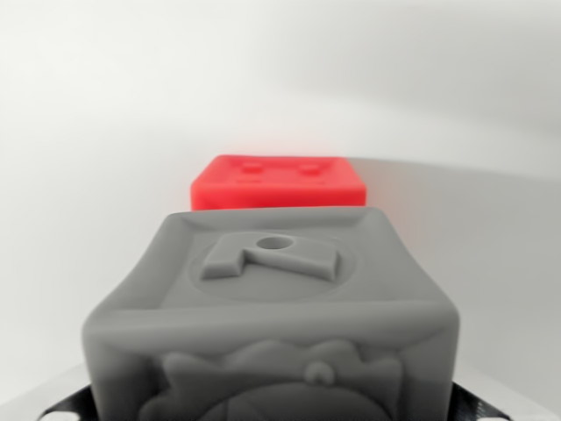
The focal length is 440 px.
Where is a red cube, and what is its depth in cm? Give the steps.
Location: (237, 181)
Opposite edges: (193, 183), (360, 178)
Apparent size = √((360 − 193)² + (183 − 178)²) = 167 px
Real size ≈ 5.4 cm
Distance from the camera = focal length × real size ÷ apparent size = 440 × 5.4 ÷ 167 = 14.2 cm
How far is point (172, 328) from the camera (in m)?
0.068
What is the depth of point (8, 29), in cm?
16.7
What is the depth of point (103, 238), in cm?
19.2
